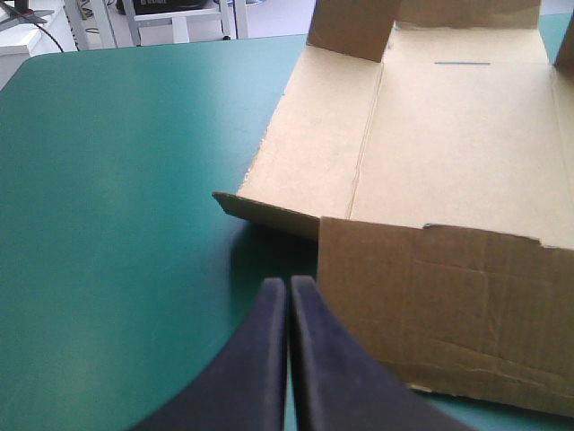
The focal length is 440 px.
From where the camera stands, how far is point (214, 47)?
705 mm

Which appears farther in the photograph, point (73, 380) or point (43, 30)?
point (43, 30)

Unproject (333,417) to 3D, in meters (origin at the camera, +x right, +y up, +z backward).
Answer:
(0.007, -0.030, -0.060)

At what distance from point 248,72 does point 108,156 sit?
0.810ft

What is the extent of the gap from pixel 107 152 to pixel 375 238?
0.341 metres

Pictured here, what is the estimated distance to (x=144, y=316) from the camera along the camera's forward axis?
1.055 ft

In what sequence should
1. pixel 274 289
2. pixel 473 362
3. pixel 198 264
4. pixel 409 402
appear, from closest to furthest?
1. pixel 409 402
2. pixel 274 289
3. pixel 473 362
4. pixel 198 264

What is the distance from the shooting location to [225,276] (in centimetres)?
34.8

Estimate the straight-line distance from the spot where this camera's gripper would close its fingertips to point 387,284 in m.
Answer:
0.158

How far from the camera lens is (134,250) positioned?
1.220 ft

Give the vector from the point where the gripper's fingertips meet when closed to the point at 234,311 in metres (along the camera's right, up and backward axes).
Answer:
(-0.037, -0.054, -0.203)

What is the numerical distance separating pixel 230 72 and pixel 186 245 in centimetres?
33.9

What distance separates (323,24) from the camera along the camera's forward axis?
1.559ft

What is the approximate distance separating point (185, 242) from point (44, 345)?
123 mm

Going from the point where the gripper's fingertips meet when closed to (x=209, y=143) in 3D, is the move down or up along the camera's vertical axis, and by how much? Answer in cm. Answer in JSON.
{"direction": "up", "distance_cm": 8.8}

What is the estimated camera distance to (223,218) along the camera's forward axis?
399 millimetres

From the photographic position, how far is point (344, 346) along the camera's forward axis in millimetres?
82

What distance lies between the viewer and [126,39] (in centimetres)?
153.8

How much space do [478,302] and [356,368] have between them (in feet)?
0.696

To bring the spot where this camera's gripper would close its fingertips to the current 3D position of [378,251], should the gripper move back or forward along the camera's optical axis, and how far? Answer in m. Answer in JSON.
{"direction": "forward", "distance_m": 0.142}

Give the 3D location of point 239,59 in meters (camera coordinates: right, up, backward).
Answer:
(-0.065, 0.201, -0.667)

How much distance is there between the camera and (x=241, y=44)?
709 mm

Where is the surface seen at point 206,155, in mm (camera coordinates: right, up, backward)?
(-82, 40, -476)

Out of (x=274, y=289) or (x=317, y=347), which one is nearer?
(x=317, y=347)

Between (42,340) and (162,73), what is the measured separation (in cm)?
42.6

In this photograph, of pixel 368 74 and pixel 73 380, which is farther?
pixel 368 74

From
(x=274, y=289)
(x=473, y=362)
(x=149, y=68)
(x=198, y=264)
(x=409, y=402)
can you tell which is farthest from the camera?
(x=149, y=68)
